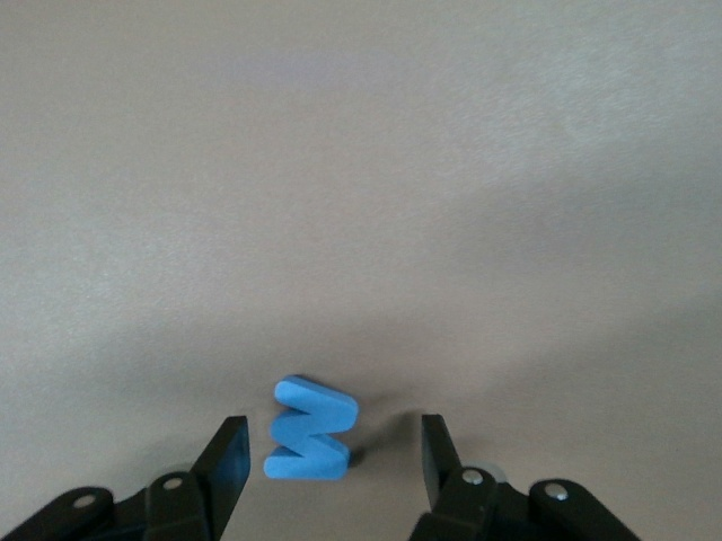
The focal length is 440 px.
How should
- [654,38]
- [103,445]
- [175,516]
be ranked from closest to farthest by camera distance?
[175,516] → [654,38] → [103,445]

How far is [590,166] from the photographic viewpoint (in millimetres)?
160

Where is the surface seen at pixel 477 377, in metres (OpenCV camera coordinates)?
(0.044, 0.040, 0.168)

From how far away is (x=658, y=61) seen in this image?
0.156 metres

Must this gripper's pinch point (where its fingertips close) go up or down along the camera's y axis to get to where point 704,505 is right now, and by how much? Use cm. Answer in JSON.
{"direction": "down", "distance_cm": 2.9}

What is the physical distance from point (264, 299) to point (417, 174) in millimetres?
76

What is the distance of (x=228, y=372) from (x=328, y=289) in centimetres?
5.3

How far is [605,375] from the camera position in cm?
16.4

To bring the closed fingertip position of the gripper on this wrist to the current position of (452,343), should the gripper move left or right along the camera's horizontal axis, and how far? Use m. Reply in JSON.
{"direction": "right", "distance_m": 0.045}

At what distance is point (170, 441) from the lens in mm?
178

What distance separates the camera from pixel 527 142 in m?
0.161

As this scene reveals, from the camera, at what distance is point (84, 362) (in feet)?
0.585

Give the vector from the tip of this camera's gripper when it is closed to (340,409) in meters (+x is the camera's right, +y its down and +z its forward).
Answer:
(0.002, -0.008, 0.000)

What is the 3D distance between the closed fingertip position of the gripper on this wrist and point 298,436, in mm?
15

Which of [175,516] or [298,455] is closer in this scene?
[175,516]

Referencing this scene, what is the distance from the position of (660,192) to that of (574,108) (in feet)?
0.144

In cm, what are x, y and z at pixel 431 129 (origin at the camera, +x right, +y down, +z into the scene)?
(2.5, -5.4, 16.3)

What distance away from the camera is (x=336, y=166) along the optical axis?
16.6 centimetres

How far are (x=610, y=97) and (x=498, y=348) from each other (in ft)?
0.332

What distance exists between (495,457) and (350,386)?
6.3 cm

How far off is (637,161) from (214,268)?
0.540 ft

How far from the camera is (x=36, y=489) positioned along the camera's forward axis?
184mm

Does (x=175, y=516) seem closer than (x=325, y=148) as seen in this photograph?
Yes

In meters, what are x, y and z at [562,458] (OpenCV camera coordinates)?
(0.077, 0.072, 0.168)

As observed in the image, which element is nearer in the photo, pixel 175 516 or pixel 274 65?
pixel 175 516

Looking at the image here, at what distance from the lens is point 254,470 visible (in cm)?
17.7

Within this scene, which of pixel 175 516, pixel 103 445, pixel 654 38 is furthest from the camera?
pixel 103 445
